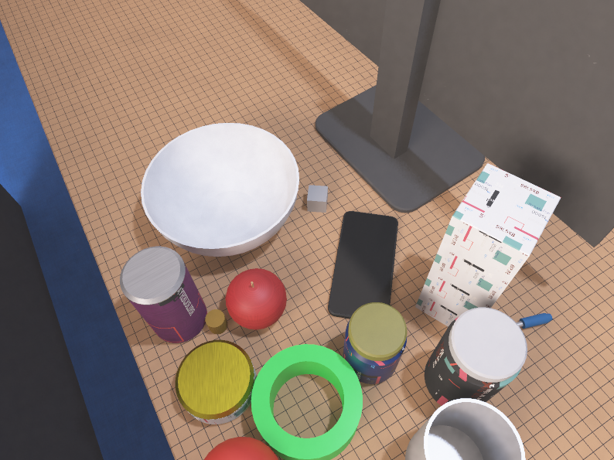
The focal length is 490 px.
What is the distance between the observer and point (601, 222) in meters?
0.49

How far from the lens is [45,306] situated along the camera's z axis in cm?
136.9

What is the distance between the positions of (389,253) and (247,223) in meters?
0.19

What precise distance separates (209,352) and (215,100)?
0.43m

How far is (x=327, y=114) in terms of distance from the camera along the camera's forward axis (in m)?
0.76

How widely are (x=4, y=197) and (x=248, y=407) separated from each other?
1328 mm

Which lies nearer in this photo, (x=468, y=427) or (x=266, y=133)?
(x=468, y=427)

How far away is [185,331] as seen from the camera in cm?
55.6

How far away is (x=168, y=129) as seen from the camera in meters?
0.77

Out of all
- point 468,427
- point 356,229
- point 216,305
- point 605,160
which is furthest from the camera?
point 356,229

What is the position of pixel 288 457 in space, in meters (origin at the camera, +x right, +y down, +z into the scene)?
(-0.018, 0.220, 0.475)

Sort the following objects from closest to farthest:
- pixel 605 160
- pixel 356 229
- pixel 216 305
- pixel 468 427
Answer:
pixel 605 160 < pixel 468 427 < pixel 216 305 < pixel 356 229

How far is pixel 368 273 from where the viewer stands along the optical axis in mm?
614

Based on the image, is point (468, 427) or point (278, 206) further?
point (278, 206)

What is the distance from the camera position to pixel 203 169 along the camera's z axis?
0.69 metres

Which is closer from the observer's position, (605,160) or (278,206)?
(605,160)

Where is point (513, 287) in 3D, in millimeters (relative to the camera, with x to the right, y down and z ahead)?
(256, 71, 608)

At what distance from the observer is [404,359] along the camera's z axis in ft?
1.85

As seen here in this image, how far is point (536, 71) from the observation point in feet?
1.52

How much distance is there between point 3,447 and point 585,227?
0.91m

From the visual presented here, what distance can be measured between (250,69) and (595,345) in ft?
2.12

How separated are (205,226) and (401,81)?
31.5 cm

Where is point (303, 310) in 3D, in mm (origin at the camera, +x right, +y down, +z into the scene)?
(-4, 98, 599)
